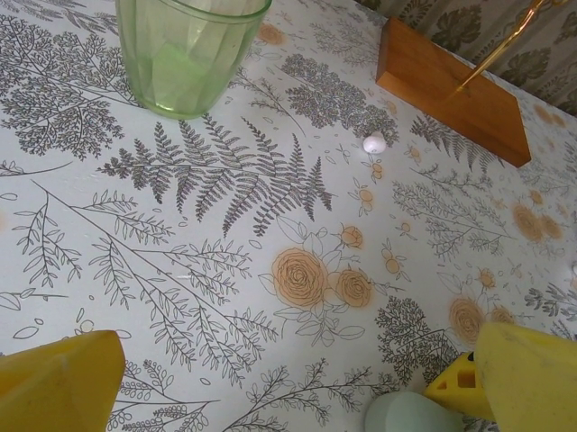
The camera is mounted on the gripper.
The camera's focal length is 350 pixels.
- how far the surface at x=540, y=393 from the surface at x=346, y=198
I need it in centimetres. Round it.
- 22 centimetres
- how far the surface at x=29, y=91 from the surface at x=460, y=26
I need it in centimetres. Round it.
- 52 centimetres
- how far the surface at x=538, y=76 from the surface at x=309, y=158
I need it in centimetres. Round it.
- 50 centimetres
